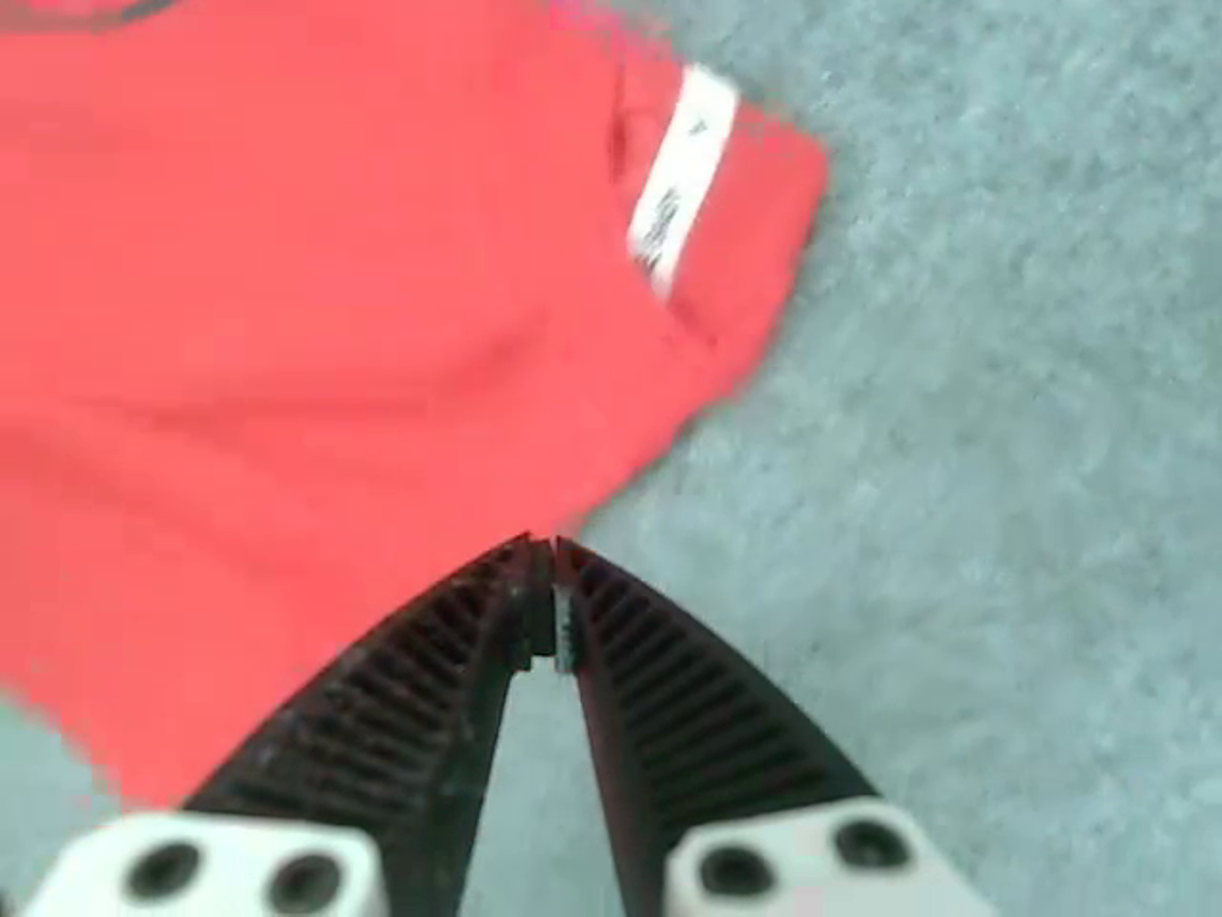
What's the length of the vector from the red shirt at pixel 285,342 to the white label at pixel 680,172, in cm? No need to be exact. The straight-line distance between the red shirt at pixel 285,342 and the white label at pixel 680,172 is 9 cm.
